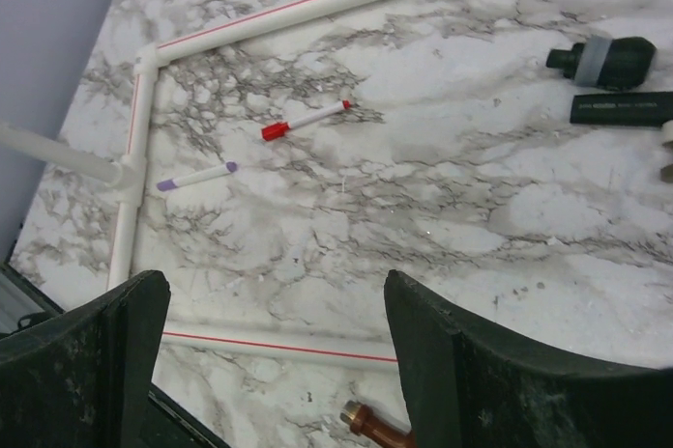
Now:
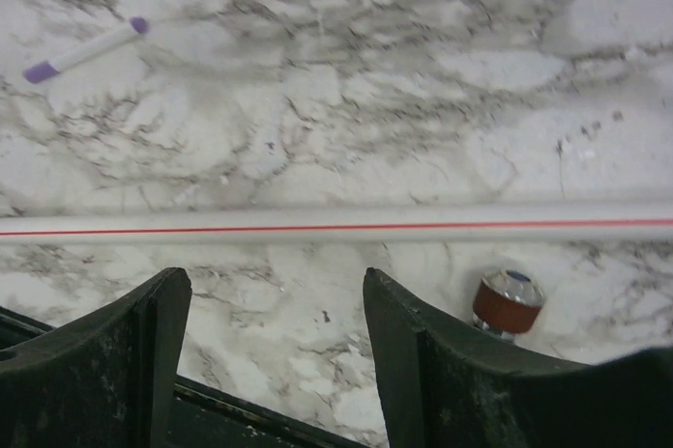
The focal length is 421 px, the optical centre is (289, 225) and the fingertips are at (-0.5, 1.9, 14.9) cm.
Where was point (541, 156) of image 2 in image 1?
[482, 305]
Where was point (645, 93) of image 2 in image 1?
[561, 272]
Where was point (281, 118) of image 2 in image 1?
[306, 243]
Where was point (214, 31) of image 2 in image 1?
[276, 178]
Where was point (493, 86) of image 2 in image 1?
[452, 247]
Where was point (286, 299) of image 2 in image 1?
[284, 376]
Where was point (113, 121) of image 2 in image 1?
[201, 224]
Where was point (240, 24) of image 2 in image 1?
[293, 177]
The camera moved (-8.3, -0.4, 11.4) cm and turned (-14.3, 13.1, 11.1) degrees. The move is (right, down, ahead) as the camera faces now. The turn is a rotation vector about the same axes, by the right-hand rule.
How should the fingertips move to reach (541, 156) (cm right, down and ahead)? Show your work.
In image 1: (482, 305)
Lens distortion: small
Without the rotation = (482, 305) rotated by (14.3, -13.1, -11.1) degrees = (375, 171)
Parallax in x = 375 − 541 = -166 px
Pixels from centre = 375 − 289 = 86 px
Depth = (focal length × move right − pixels from centre × move ahead) ÷ parallax = (421 × (-8.3) − 86 × 11.4) ÷ (-166) = (-3494.3 − 980.4) ÷ (-166) = -4474.7 ÷ (-166) = 27.0 cm
Right of the camera ≈ 16.4 cm
Down from the camera ≈ -4.5 cm
From the fingertips = (right, down, depth) − fingertips = (16.4, -4.5, 27.0) − (-0.5, 1.9, 14.9) = (16.9, -6.4, 12.1) cm
Is that point where the fingertips would close? no
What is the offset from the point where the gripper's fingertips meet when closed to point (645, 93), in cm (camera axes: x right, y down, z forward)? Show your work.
In image 1: (561, 272)
Lens distortion: small
Without the rotation = (561, 272) rotated by (14.3, -13.1, -11.1) degrees = (438, 127)
Parallax in x = 438 − 645 = -207 px
Pixels from centre = 438 − 289 = 149 px
Depth = (focal length × move right − pixels from centre × move ahead) ÷ parallax = (421 × (-8.3) − 149 × 11.4) ÷ (-207) = (-3494.3 − 1698.6) ÷ (-207) = -5192.9 ÷ (-207) = 25.1 cm
Right of the camera ≈ 21.6 cm
Down from the camera ≈ -8.0 cm
From the fingertips = (right, down, depth) − fingertips = (21.6, -8.0, 25.1) − (-0.5, 1.9, 14.9) = (22.1, -9.9, 10.2) cm
Is that point where the fingertips would close? no
